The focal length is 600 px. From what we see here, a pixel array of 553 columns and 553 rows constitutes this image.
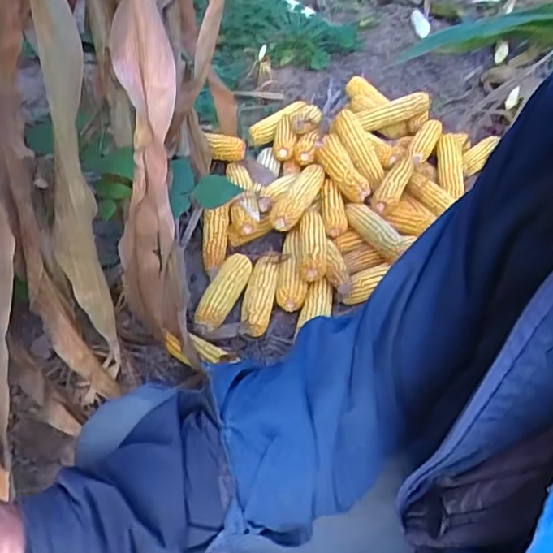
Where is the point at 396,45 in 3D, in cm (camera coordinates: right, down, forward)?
(41.6, -80.1, 206.4)

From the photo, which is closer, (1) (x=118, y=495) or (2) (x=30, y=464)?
(1) (x=118, y=495)

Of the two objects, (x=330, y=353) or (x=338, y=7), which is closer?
(x=330, y=353)

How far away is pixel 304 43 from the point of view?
6.465 ft

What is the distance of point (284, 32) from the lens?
6.541 ft

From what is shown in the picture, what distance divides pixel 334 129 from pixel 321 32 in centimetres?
74.4

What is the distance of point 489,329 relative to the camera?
0.948 feet

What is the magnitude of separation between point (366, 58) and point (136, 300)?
51.62 inches

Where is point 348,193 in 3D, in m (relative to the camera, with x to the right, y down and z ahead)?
(0.159, -0.182, 1.312)

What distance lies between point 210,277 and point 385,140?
1.977 ft

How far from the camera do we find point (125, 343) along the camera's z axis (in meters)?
1.05

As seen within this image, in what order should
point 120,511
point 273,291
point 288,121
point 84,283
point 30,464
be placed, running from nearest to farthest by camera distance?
point 120,511
point 84,283
point 30,464
point 273,291
point 288,121

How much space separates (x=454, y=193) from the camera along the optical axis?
1.40 m

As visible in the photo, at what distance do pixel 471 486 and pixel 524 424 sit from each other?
0.05 metres

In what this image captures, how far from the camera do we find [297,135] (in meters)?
1.48

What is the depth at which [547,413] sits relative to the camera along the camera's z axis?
0.24 m

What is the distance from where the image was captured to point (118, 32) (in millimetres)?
740

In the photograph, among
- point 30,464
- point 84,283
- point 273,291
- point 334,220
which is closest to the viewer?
point 84,283

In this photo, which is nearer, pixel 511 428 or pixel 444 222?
pixel 511 428

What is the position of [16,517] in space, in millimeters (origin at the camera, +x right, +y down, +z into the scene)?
(-152, 141, 349)

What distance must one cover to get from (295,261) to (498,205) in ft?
3.08

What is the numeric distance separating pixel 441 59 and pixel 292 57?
0.48 metres

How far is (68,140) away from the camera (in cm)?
64.0
